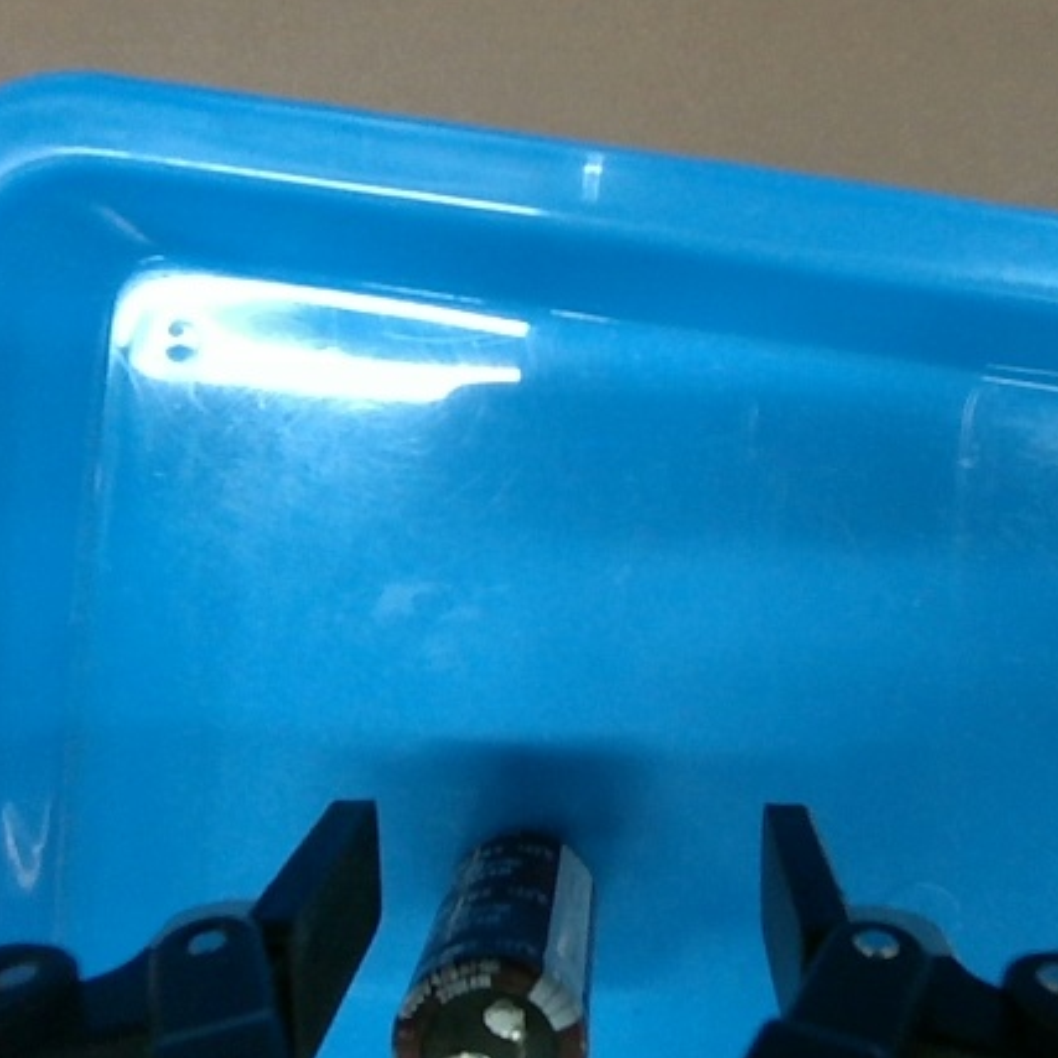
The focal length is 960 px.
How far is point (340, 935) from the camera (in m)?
0.139
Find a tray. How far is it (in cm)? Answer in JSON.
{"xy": [479, 481], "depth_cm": 18.2}
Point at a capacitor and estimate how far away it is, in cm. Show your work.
Position in the image: (489, 1027)
Endpoints: (420, 964), (588, 973)
Span in the image = sqrt((588 - 420)**2 + (973 - 964)**2) = 168 px
Actual span ~ 2.7 cm
Distance = focal length * actual span / span in the image = 960 * 2.7 / 168 = 15.4 cm
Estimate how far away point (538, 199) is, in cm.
14.5
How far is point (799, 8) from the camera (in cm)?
17.4
